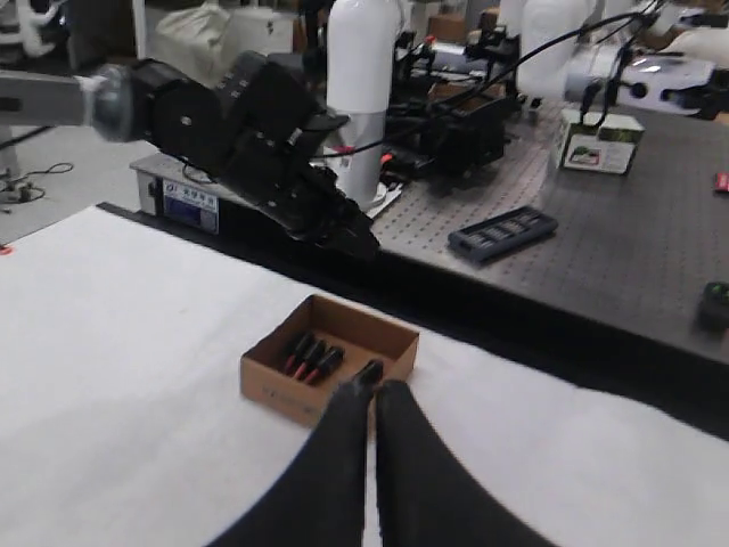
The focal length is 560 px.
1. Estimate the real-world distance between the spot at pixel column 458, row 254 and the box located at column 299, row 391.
Approximately 33.2 centimetres.
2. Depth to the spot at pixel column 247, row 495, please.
Approximately 51.2 centimetres.
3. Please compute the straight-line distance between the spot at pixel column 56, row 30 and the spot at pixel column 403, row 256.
Approximately 364.0 centimetres.
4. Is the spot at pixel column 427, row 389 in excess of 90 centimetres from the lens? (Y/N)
N.
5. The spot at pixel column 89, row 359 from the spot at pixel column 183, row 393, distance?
Approximately 12.9 centimetres.
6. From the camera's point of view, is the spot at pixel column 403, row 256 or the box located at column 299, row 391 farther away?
The spot at pixel column 403, row 256.
